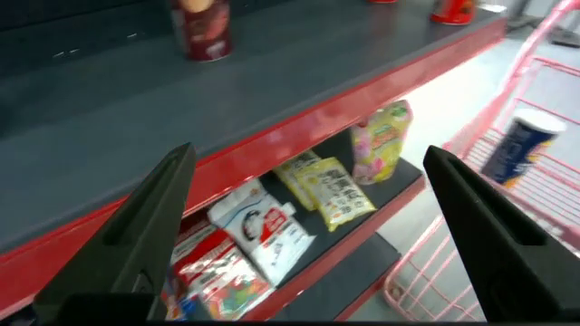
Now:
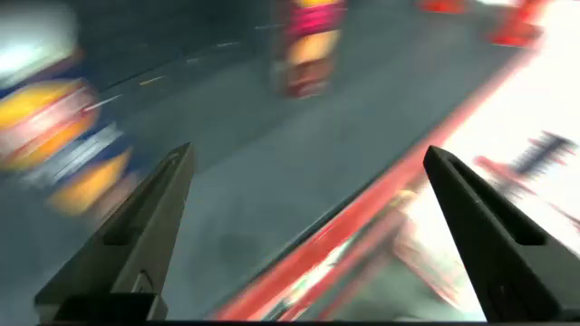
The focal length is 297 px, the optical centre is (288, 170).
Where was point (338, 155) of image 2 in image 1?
[225, 103]
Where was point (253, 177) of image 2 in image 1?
[122, 121]
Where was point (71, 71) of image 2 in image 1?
out of view
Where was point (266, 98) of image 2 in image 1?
[175, 61]
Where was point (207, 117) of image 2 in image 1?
[106, 75]
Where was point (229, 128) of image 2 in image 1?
[123, 83]
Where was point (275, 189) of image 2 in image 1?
[139, 131]
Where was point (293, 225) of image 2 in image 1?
[138, 163]
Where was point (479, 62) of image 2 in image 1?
[420, 35]
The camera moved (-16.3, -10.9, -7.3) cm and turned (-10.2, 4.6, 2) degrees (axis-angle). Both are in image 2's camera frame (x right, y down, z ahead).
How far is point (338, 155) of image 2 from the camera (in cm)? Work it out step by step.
Match in image 1: (225, 103)
Lens distortion: small
With the camera's turn undone = (225, 103) rotated by (10.2, -4.6, -2) degrees = (192, 45)
Disparity in x = 192 - 338 = -146 px
Pixels from centre = 192 - 288 = -96 px
Depth = (focal length × move right - pixels from centre × move ahead) / disparity = (297 × (-16.3) - (-96) × (-7.3)) / (-146) = (-4841.1 - 700.8) / (-146) = -5541.9 / (-146) = 38.0 cm
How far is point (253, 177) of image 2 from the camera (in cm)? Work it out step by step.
Match in image 1: (122, 121)
Lens distortion: small
With the camera's turn undone = (122, 121) rotated by (10.2, -4.6, -2) degrees = (77, 67)
Disparity in x = 77 - 253 = -176 px
Pixels from centre = 77 - 288 = -211 px
Depth = (focal length × move right - pixels from centre × move ahead) / disparity = (297 × (-16.3) - (-211) × (-7.3)) / (-176) = (-4841.1 - 1540.3) / (-176) = -6381.4 / (-176) = 36.3 cm
